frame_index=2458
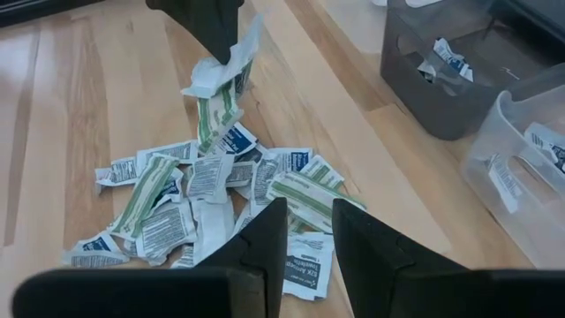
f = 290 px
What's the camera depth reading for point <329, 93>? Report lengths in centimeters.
I'd estimate 31.8 cm.
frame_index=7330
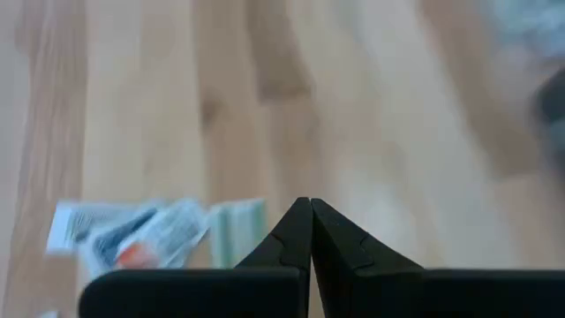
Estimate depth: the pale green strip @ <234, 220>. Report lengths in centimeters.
Its depth is about 18.1 cm.
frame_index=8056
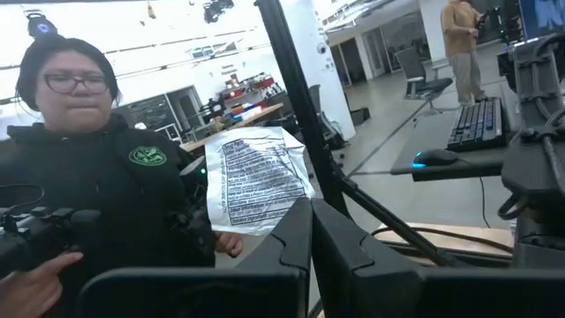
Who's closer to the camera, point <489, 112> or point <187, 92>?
Should be point <489, 112>.
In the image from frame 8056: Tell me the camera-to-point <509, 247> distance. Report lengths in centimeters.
It's roughly 55.2 cm from the lens.
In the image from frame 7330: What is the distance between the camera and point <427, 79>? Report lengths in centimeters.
Estimated at 20.0 cm.
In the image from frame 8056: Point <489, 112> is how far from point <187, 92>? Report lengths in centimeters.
~446.0 cm
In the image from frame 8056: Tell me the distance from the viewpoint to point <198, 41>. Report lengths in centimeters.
The camera is 469.1 cm from point <198, 41>.
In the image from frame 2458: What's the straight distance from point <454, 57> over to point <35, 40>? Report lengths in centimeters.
Just about 56.1 cm.
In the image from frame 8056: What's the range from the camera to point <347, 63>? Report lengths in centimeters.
510.6 cm from the camera.
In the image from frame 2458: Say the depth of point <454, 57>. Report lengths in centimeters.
The camera is 31.3 cm from point <454, 57>.
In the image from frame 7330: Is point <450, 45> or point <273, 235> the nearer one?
The nearer one is point <273, 235>.
